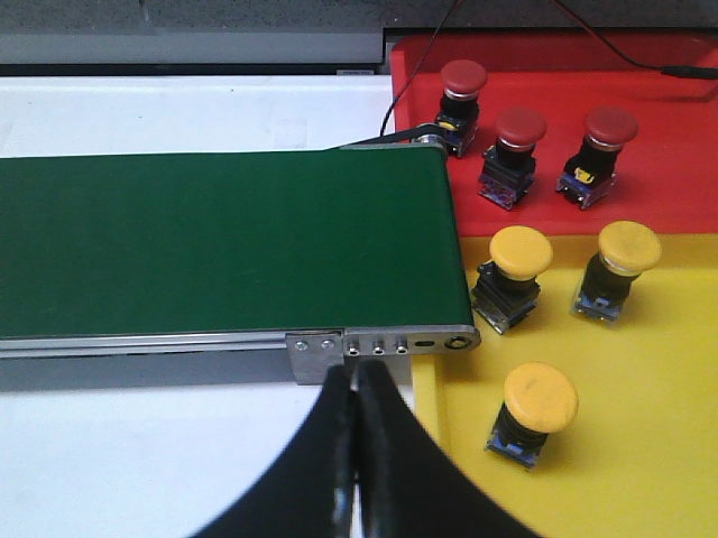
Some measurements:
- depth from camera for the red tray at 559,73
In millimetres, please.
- The distance between the lens and the red tray at 559,73 is 565 mm.
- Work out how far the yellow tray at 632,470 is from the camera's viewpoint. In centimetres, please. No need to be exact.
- Looking through the camera, the yellow tray at 632,470 is about 33 cm away.
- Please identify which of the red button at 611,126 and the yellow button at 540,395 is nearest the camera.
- Between the yellow button at 540,395 and the red button at 611,126, the nearer to the camera turns out to be the yellow button.
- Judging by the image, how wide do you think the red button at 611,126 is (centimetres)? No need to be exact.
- The breadth of the red button at 611,126 is about 4 cm.
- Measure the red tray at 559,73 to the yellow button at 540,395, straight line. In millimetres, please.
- From the red tray at 559,73 to the yellow button at 540,395 it is 396 mm.
